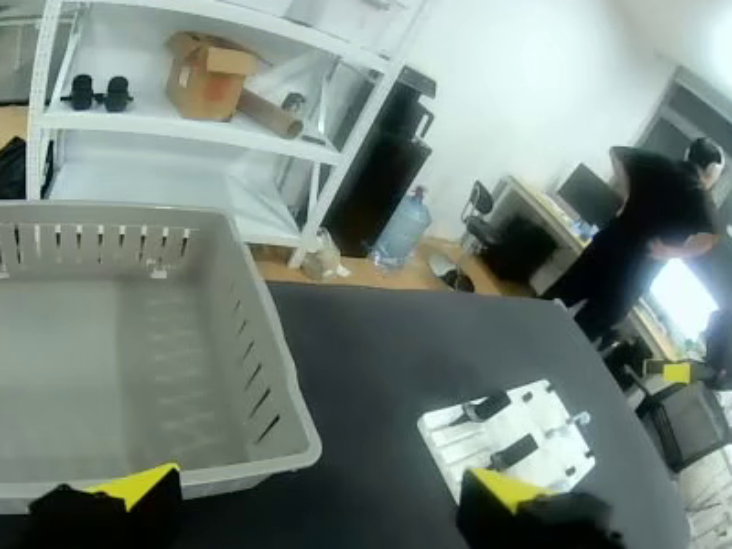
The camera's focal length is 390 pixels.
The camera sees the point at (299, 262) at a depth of 174 cm.
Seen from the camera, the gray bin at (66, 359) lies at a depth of 22 cm.
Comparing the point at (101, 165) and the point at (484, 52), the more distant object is the point at (484, 52).
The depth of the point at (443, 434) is 35 cm.
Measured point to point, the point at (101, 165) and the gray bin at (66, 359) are 162 cm apart.
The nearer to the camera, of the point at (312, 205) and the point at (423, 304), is the point at (423, 304).
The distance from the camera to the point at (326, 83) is 162 cm.
